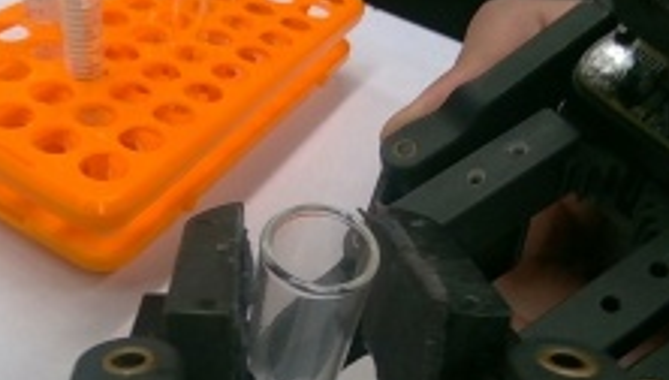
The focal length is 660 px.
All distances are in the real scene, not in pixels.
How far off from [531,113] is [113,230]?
0.143m

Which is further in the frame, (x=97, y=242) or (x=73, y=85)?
(x=73, y=85)

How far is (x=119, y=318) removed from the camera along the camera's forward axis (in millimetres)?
238

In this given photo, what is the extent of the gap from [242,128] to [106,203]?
0.093m

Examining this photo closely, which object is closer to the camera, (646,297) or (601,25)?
(646,297)

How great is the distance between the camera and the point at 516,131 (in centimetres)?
14.1

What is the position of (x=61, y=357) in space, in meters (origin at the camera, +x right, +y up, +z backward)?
(-0.097, -0.059, -0.218)

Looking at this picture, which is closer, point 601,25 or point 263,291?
point 263,291

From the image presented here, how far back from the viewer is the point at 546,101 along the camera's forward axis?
0.493 ft

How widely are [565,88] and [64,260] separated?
19.3 centimetres

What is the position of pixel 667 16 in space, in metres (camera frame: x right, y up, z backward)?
(0.054, 0.028, -0.120)

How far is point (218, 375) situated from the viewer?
0.074 meters

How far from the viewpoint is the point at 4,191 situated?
0.795ft

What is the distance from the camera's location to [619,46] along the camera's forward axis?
137mm

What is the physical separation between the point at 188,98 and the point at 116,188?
0.066m

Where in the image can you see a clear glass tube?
[311,312]

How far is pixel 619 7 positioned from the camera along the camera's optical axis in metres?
0.130

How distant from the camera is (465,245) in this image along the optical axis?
14.3 cm
